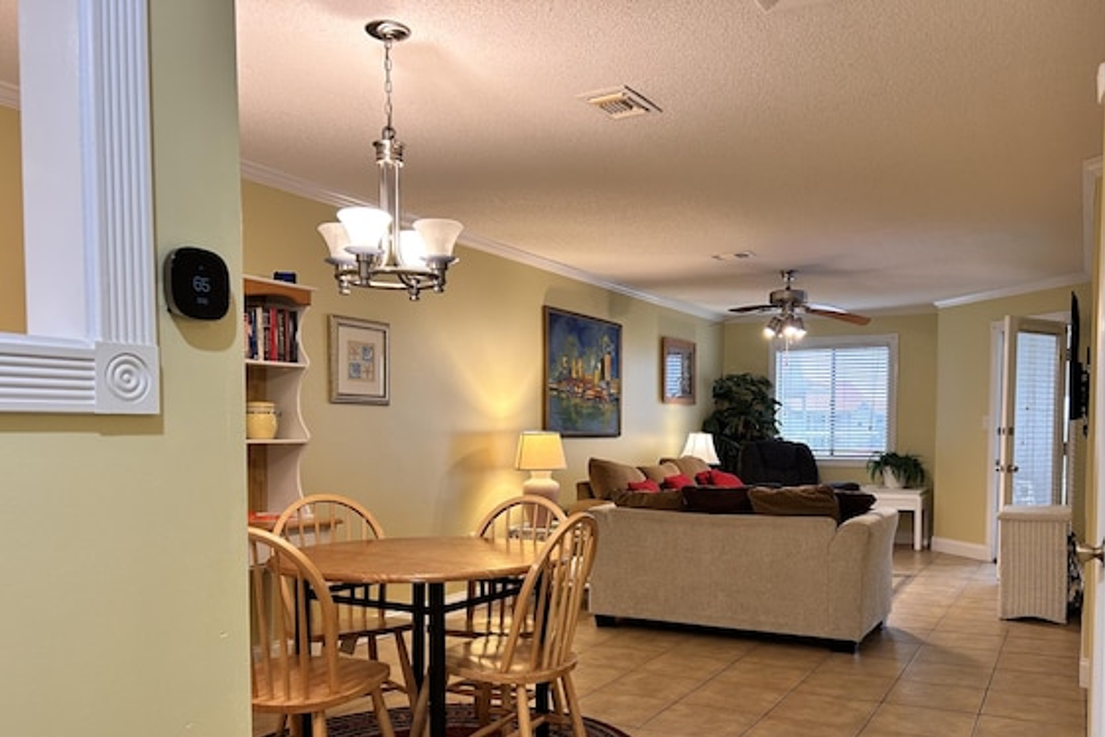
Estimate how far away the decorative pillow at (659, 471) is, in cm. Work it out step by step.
Edge pixels: (636, 467), (682, 474)
Physical size ≈ 38.9 cm
Size in pixels = √((682 − 636)² + (474 − 467)²) = 47 px
Focal length ≈ 890 px
Distance from the camera = focal length × physical size / size in pixels = 890 × 38.9 / 47 = 736.6 cm
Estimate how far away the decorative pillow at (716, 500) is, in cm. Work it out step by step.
Edge pixels: (683, 500), (750, 500)
Physical size ≈ 37.4 cm
Size in pixels = 750 − 683 = 67 px
Distance from the camera = focal length × physical size / size in pixels = 890 × 37.4 / 67 = 496.8 cm
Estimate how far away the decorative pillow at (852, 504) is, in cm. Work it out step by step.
Edge pixels: (837, 500), (875, 500)
Physical size ≈ 21.0 cm
Size in pixels = 875 − 837 = 38 px
Distance from the camera = focal length × physical size / size in pixels = 890 × 21.0 / 38 = 491.8 cm
